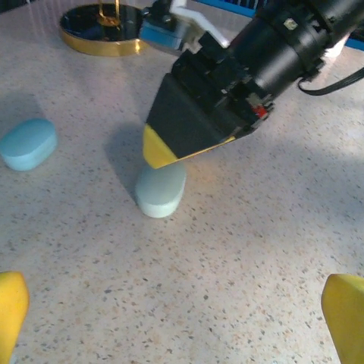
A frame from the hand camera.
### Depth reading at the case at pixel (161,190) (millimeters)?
260

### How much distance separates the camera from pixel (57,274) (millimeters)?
223

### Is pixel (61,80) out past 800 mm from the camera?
No

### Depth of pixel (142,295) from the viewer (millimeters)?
221

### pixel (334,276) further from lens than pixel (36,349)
No

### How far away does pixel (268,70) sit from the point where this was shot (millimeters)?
204

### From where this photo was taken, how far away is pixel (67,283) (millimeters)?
220

